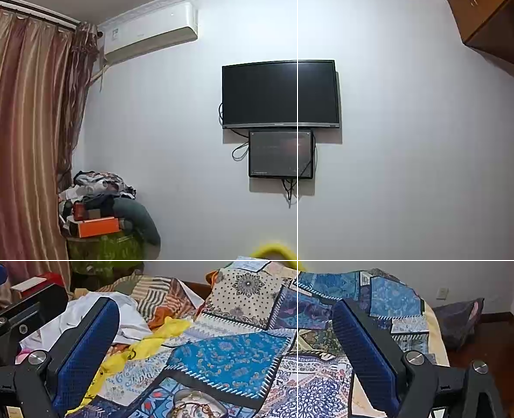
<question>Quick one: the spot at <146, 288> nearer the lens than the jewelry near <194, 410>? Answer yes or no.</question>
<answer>No.</answer>
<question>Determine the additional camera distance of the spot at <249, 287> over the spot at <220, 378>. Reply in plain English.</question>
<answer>Depth difference is 0.41 m.</answer>
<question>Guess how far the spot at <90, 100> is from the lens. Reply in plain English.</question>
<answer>Maybe 1.98 m.</answer>
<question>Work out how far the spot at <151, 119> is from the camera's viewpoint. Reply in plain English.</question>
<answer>Looks like 1.86 m.</answer>
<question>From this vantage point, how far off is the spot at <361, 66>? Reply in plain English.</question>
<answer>Roughly 1.49 m.</answer>
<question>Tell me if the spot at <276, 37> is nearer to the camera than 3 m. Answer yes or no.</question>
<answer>Yes.</answer>
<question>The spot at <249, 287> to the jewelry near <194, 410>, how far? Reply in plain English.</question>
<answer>Estimated: 0.54 m.</answer>
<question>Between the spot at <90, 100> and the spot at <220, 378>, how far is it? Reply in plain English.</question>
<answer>Somewhere around 2.51 m.</answer>
